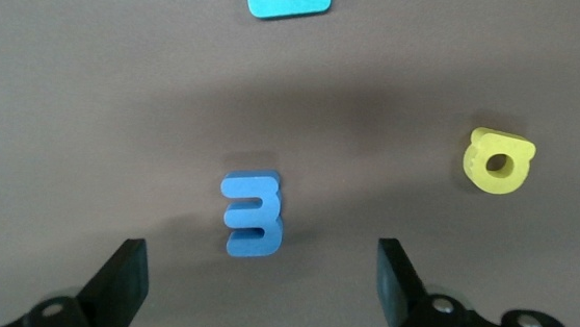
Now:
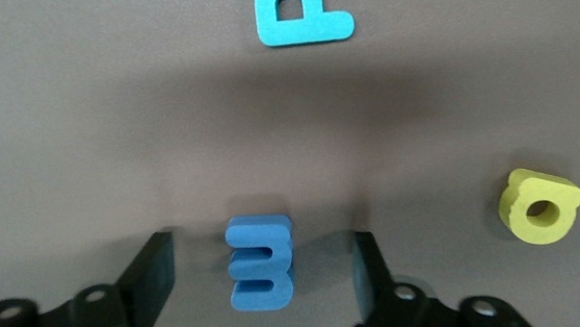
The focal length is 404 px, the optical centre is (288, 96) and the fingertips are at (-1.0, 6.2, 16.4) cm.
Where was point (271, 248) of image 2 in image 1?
[261, 198]
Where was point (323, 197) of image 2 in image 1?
[308, 153]
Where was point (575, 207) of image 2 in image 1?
[528, 160]
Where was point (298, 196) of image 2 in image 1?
[286, 152]
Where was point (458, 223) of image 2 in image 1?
[428, 177]
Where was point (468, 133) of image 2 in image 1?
[434, 96]
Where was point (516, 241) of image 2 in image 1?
[479, 192]
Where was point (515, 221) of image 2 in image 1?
[476, 173]
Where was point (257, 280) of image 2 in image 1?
[249, 228]
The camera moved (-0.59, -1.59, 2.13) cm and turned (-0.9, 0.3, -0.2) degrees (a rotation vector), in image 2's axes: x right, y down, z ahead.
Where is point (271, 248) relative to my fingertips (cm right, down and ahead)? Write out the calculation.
In image 1: (261, 198)
Lens distortion: small
With the camera's turn undone = (261, 198) rotated by (0.9, -0.3, 0.2) degrees = (259, 191)
Parallax in y = 191 - 248 = -57 px
Pixels from centre = 191 - 96 = 95 px
Depth = (focal length * move down - pixels from centre * move ahead) / parallax = (404 * (-1.59) - 95 * 2.13) / (-57) = (-642.36 - 202.35) / (-57) = -844.71 / (-57) = 14.8 cm
Right of the camera = (x - centre x) * depth / focal length = (271 - 288) * 14.8 / 404 = -0.6 cm
Down from the camera = (y - centre y) * depth / focal length = (248 - 96) * 14.8 / 404 = 5.6 cm
Offset = (right, down, depth) - fingertips = (-0.6, 5.6, 14.8) - (-1.0, 6.2, 16.4) = (0.4, -0.6, -1.6) cm
Between the fingers? yes
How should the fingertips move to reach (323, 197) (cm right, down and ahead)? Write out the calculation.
In image 1: (308, 153)
Lens distortion: small
With the camera's turn undone = (308, 153) rotated by (0.9, -0.3, 0.2) degrees = (306, 147)
Parallax in y = 147 - 197 = -50 px
Pixels from centre = 147 - 96 = 51 px
Depth = (focal length * move down - pixels from centre * move ahead) / parallax = (404 * (-1.59) - 51 * 2.13) / (-50) = (-642.36 - 108.63) / (-50) = -750.99 / (-50) = 15.0 cm
Right of the camera = (x - centre x) * depth / focal length = (323 - 288) * 15.0 / 404 = 1.3 cm
Down from the camera = (y - centre y) * depth / focal length = (197 - 96) * 15.0 / 404 = 3.8 cm
Offset = (right, down, depth) - fingertips = (1.3, 3.8, 15.0) - (-1.0, 6.2, 16.4) = (2.3, -2.4, -1.4) cm
Between the fingers? no
